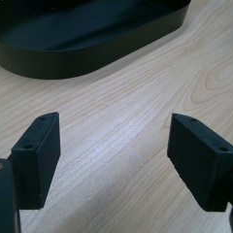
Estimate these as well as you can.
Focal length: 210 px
Between point x=148, y=38 and point x=16, y=111, which is further from where the shot was taken? Reply in plain English. -> As for point x=16, y=111 and point x=148, y=38, the farther away is point x=148, y=38.
What's the distance to point x=15, y=43 from the camera position (centimetres)? Reply in plain English. -> Seen from the camera, point x=15, y=43 lies at a depth of 23.1 centimetres.
What's the depth of point x=140, y=31 in this frame (centimetres)? Reply in plain English. -> The camera's distance to point x=140, y=31 comes out to 23.7 centimetres.
What's the camera's distance to point x=79, y=130 (centimetres)? Reply in plain English. -> Point x=79, y=130 appears at a camera distance of 16.4 centimetres.
distance from camera to point x=208, y=103 (centimetres)? Reply in plain English. -> From the viewpoint of this photo, point x=208, y=103 is 20.4 centimetres away.
Say the depth of point x=215, y=219. (Unit: centimetres) Reply in plain English. -> The photo places point x=215, y=219 at a depth of 13.2 centimetres.
